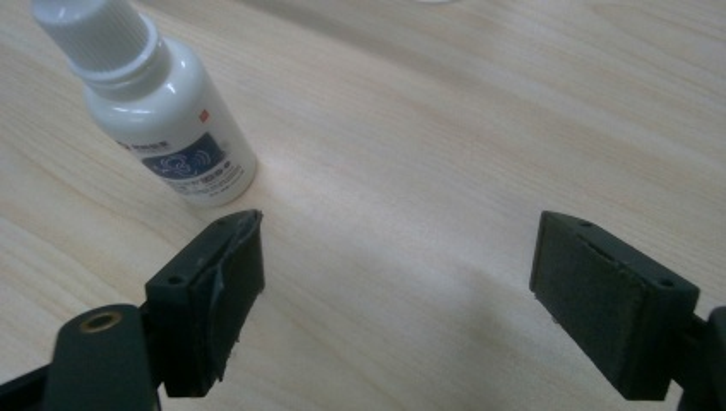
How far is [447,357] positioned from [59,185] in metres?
0.152

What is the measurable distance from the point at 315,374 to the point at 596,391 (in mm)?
84

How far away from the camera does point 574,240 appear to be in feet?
0.257

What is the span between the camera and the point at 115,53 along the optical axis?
0.250ft

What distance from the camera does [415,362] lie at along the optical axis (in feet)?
0.374

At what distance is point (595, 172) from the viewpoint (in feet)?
0.444

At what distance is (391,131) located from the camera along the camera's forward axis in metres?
0.143

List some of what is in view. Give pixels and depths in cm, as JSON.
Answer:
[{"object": "bottle", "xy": [161, 110], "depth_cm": 8.8}]

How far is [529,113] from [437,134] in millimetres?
38

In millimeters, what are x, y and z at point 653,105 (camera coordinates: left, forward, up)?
(-114, 145, 39)

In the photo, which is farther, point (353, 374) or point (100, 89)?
point (353, 374)

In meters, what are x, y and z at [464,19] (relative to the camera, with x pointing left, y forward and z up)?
(-0.045, 0.162, 0.081)

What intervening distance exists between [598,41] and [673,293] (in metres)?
0.137

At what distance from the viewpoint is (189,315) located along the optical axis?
61 millimetres

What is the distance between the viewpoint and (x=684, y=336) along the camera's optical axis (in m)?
0.061

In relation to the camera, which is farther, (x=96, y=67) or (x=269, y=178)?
(x=269, y=178)

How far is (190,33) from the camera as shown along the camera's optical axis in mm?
163

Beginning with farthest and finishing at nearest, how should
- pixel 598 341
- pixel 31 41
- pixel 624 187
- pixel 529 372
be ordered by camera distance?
pixel 31 41 > pixel 624 187 > pixel 529 372 > pixel 598 341
